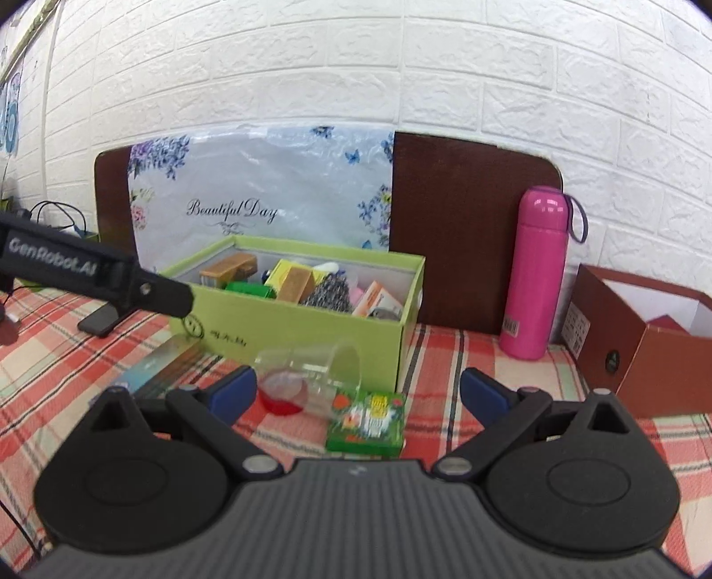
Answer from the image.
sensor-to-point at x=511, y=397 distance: 9.4 cm.
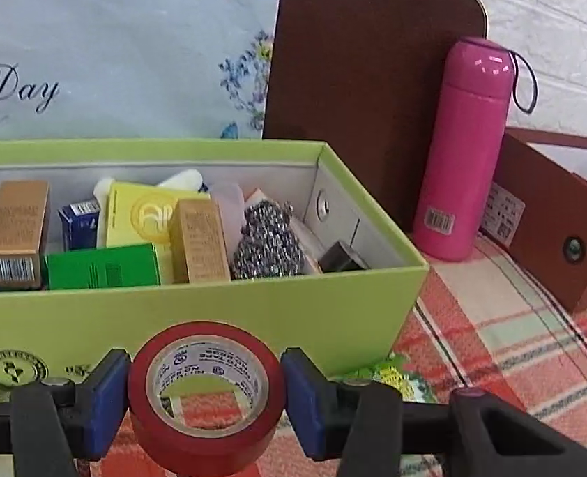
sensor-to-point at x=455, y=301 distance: 41.5 cm.
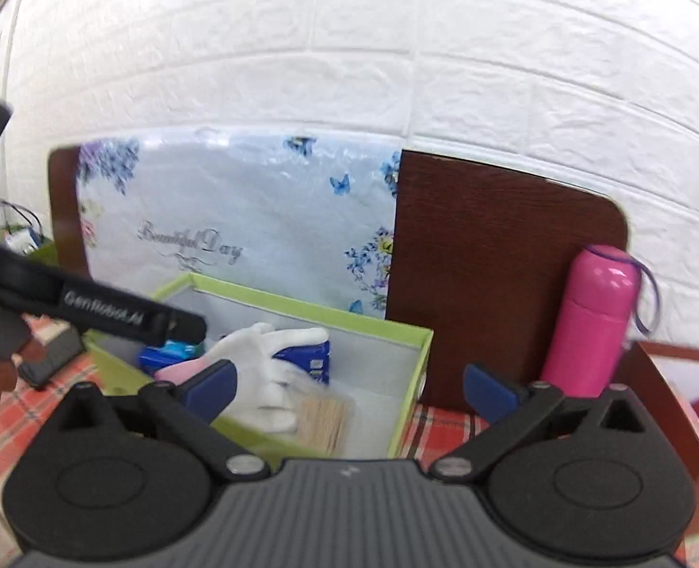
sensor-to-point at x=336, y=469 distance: 5.6 cm.
